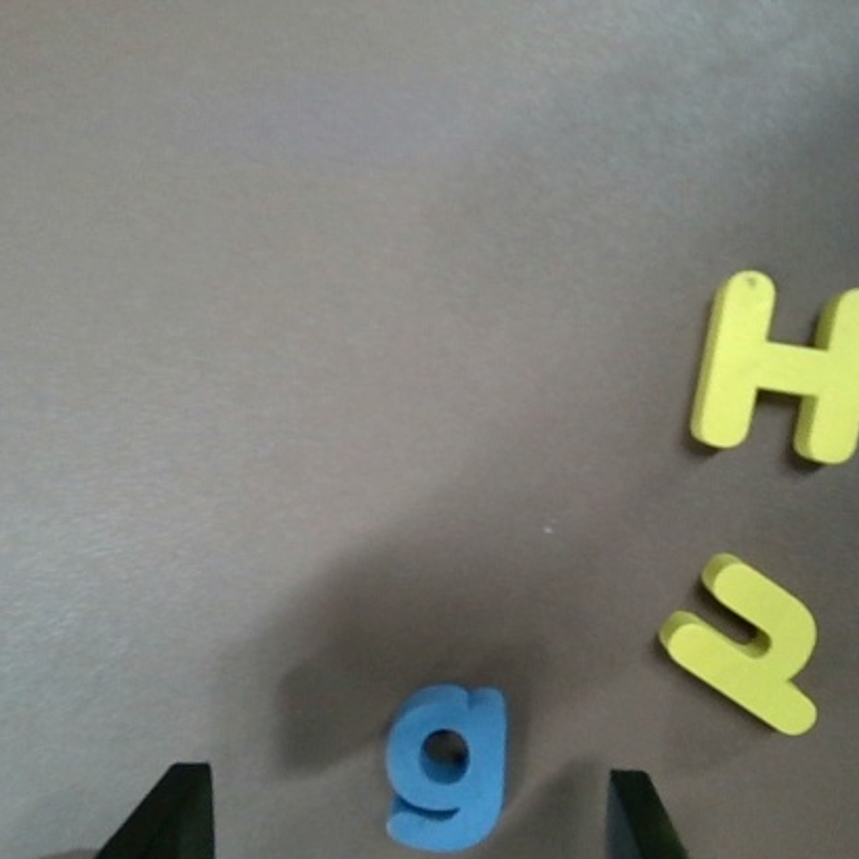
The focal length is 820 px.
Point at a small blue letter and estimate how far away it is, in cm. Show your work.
Location: (446, 807)
Edge pixels: (447, 685), (447, 851)
Apparent span = 851 - 685 = 166 px
Actual span ≈ 3.4 cm
Distance from the camera = focal length × actual span / apparent span = 820 × 3.4 / 166 = 16.8 cm
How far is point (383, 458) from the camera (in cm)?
15.8
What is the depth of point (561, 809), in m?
0.170
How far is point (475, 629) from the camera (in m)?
0.164
